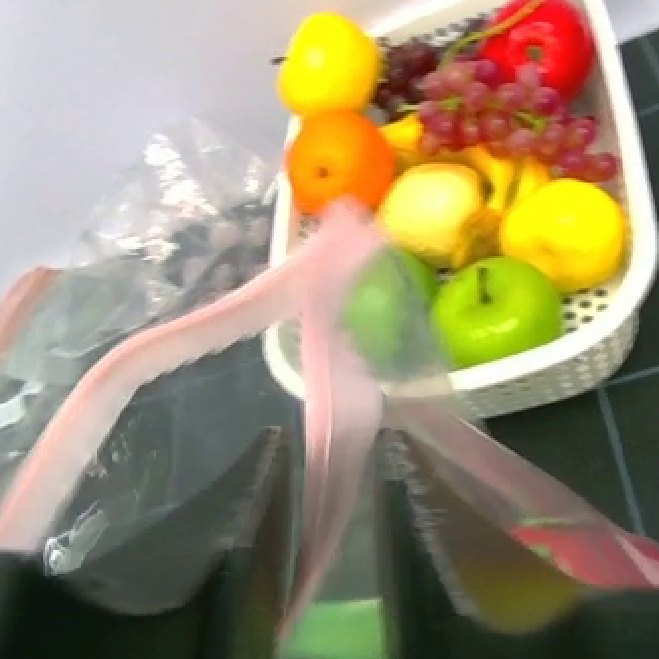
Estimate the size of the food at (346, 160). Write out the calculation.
True span ≈ 7.3 cm
Endpoints: (286, 166), (392, 156)
Span in the image = √((392 − 286)² + (166 − 156)²) = 106 px
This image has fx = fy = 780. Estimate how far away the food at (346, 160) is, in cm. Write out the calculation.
Depth = focal length × true span / span in the image = 780 × 7.3 / 106 = 53.7 cm
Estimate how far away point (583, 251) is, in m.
0.45
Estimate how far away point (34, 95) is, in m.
0.66
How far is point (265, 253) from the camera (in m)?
0.62
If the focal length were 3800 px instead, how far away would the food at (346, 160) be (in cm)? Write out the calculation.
Depth = focal length × true span / span in the image = 3800 × 7.3 / 106 = 261.7 cm
